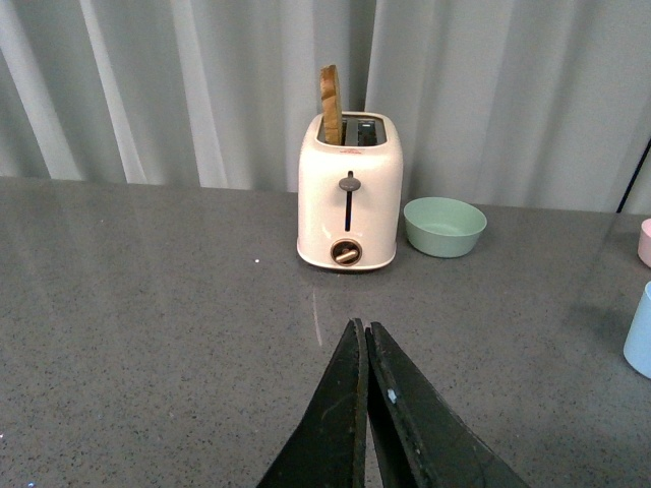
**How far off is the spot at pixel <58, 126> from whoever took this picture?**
Maybe 73.7 centimeters.

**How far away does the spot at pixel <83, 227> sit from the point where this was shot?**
The depth is 65.8 centimeters.

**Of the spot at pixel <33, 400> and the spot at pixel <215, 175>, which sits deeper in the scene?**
That's the spot at pixel <215, 175>.

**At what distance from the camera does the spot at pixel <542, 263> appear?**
Close to 57.7 centimeters.

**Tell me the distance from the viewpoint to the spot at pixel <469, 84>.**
63.7 centimeters from the camera.

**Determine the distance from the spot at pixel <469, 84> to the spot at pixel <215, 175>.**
roughly 47.1 centimeters

